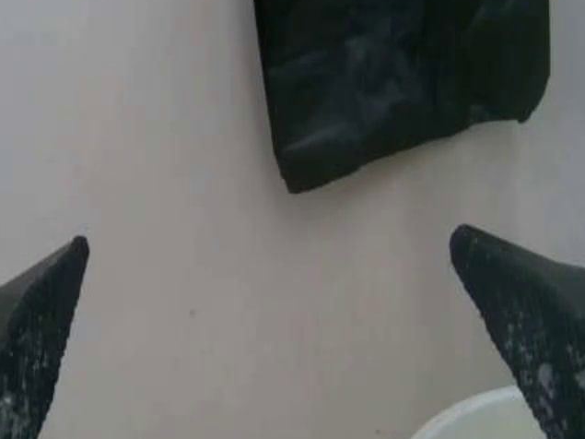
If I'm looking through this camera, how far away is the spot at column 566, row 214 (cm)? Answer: 56 centimeters
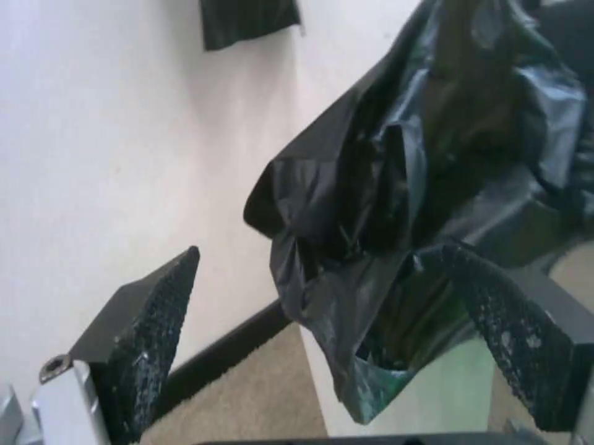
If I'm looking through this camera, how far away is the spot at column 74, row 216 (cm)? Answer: 42 centimeters
